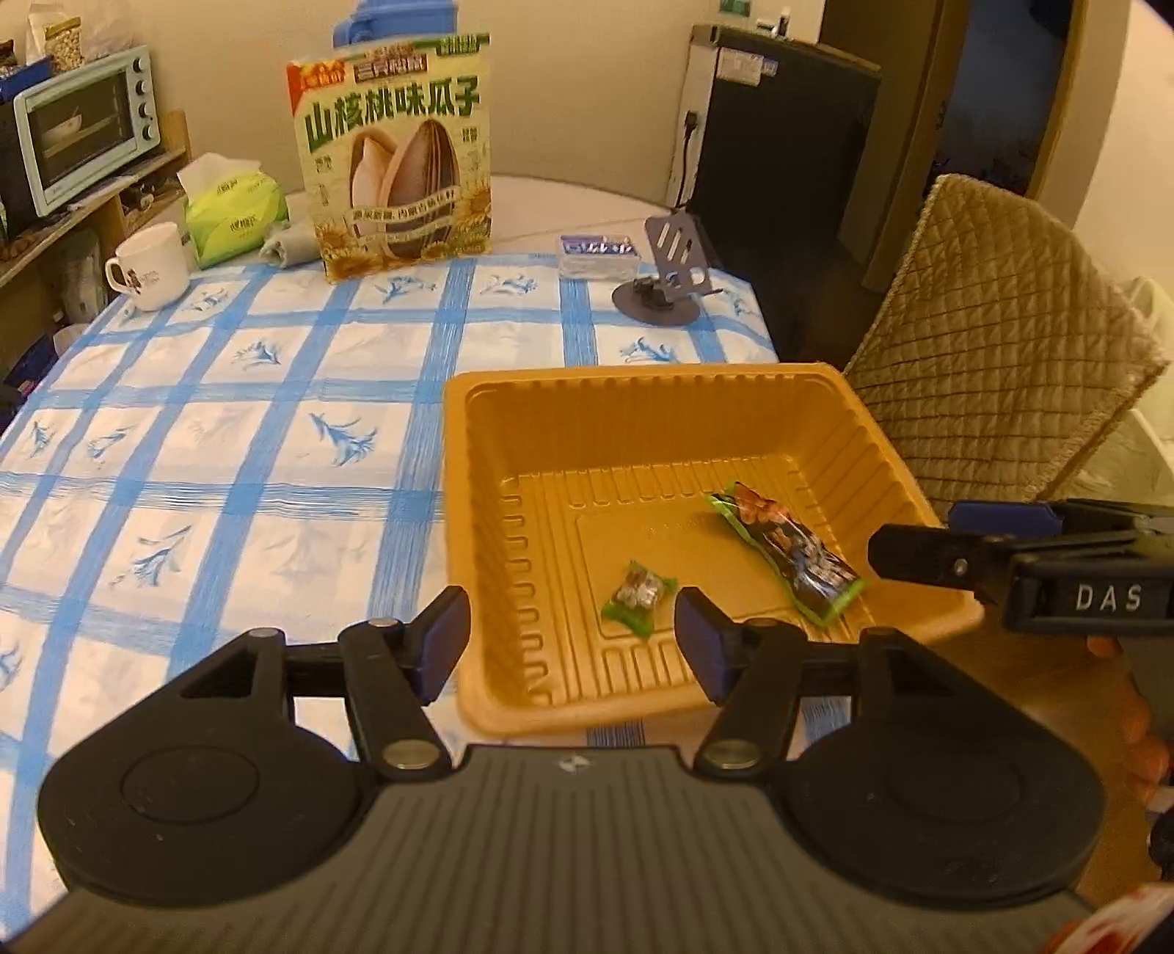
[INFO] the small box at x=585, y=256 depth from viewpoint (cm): 54.3
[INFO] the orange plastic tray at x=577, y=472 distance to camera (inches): 14.6
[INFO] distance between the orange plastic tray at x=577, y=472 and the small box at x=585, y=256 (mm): 282
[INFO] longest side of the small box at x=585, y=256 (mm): 87
